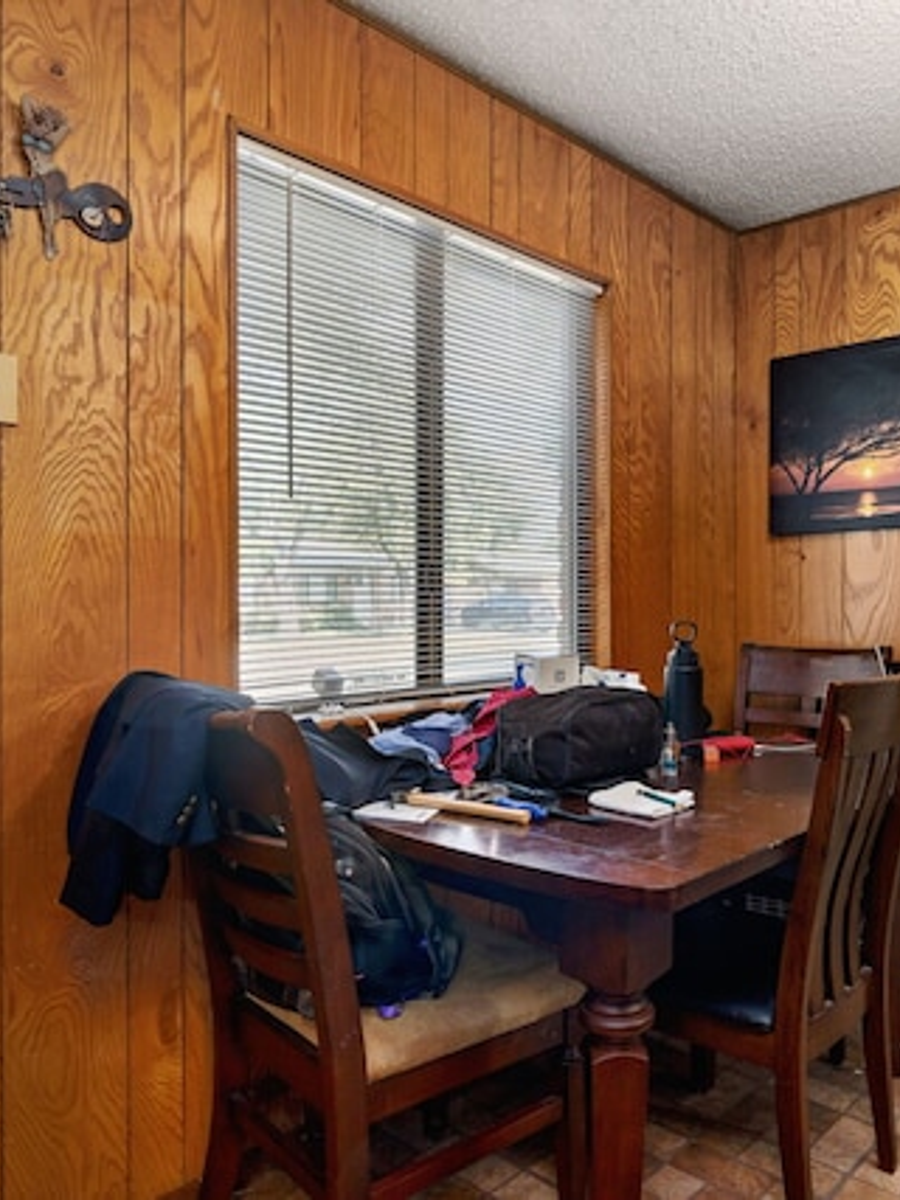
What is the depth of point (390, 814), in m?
1.63
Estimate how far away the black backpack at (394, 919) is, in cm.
140.0
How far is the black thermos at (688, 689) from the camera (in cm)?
234.4
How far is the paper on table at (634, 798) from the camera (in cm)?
168.9
